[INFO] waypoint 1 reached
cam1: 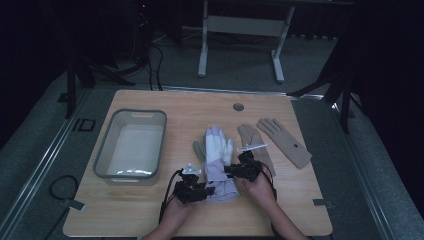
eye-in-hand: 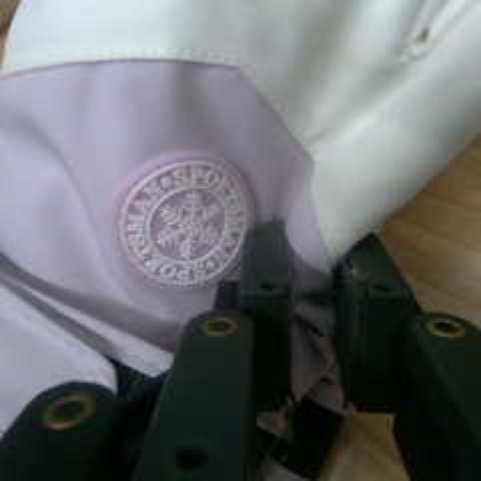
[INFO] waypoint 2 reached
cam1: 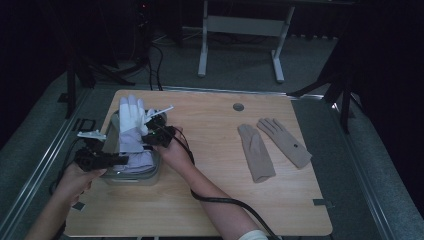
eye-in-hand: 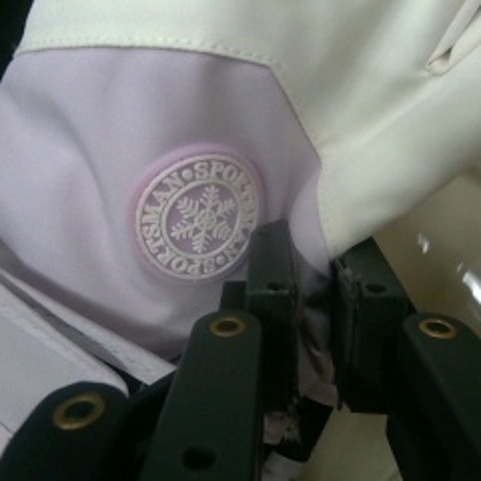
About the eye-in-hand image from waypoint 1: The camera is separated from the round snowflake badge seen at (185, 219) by 88 mm.
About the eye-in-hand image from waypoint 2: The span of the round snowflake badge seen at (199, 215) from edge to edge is 23 mm.
